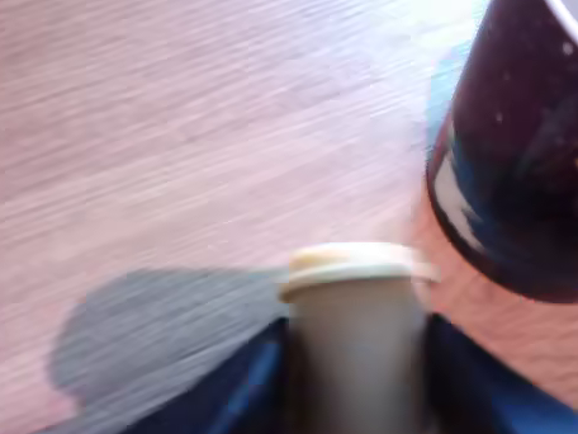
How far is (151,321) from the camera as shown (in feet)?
0.463

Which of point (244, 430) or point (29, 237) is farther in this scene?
point (29, 237)

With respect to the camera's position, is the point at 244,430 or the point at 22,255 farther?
the point at 22,255

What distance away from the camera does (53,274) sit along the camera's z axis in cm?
14.4

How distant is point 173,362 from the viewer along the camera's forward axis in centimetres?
13.7

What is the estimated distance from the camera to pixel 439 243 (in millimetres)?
159

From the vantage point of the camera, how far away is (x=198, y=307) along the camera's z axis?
144 millimetres

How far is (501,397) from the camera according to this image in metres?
0.089

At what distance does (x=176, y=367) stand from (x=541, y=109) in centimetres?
9.7

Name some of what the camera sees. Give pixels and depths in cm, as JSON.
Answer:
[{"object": "cream-beige capsule", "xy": [359, 367], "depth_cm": 10.8}, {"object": "coffee cup", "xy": [558, 177], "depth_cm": 11.0}, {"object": "bench", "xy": [114, 88], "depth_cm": 17.1}]

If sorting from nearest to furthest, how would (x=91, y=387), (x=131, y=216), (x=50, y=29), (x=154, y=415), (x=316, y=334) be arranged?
(x=154, y=415) → (x=316, y=334) → (x=91, y=387) → (x=131, y=216) → (x=50, y=29)

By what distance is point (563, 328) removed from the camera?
0.493 feet

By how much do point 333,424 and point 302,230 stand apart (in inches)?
2.33

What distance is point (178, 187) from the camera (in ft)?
0.520

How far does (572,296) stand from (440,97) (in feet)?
0.243

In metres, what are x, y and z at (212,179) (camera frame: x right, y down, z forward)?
(-0.021, -0.010, 0.161)

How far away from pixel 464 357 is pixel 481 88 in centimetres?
5.7

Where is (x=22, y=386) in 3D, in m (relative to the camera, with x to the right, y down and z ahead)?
(-0.058, 0.037, 0.132)
